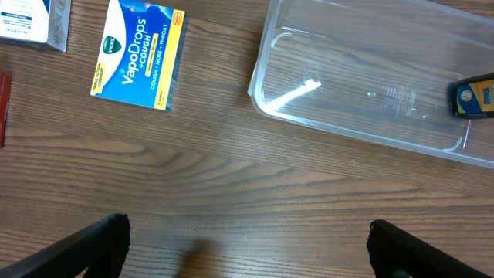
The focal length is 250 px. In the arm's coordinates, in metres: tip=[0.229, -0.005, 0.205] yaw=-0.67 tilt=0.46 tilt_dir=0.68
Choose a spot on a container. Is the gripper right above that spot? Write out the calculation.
Container: pixel (364, 59)
Where the gripper would land: (228, 164)
Error right in the image ≈ 0.175 m
Error up in the image ≈ 0.137 m
Image right, in the arm's axes = (cos(yaw), sin(yaw)) = (cos(-0.67), sin(-0.67)) = (0.784, -0.621)
Image up, in the arm's axes = (-sin(yaw), cos(yaw)) = (0.621, 0.784)
Move = error right × image right + error up × image up = 0.175 × (0.784, -0.621) + 0.137 × (0.621, 0.784) = (0.222, -0.001) m
New position = tip + move = (0.229, -0.005) + (0.222, -0.001) = (0.451, -0.006) m
Length of the move = √(0.222² + (-0.001)²) = 0.222 m
Lined up (within 0.02 m)? 0.222 ≥ 0.02, so no
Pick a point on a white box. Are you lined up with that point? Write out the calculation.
White box: pixel (33, 18)
Where the gripper would land: (228, 164)
Error right in the image ≈ -0.199 m
Error up in the image ≈ 0.152 m
Image right, in the arm's axes = (cos(yaw), sin(yaw)) = (cos(-0.67), sin(-0.67)) = (0.784, -0.621)
Image up, in the arm's axes = (-sin(yaw), cos(yaw)) = (0.621, 0.784)
Move = error right × image right + error up × image up = -0.199 × (0.784, -0.621) + 0.152 × (0.621, 0.784) = (-0.062, 0.243) m
New position = tip + move = (0.229, -0.005) + (-0.062, 0.243) = (0.167, 0.238) m
Length of the move = √((-0.062)² + 0.243²) = 0.251 m
Lined up (within 0.02 m)? 0.251 ≥ 0.02, so no
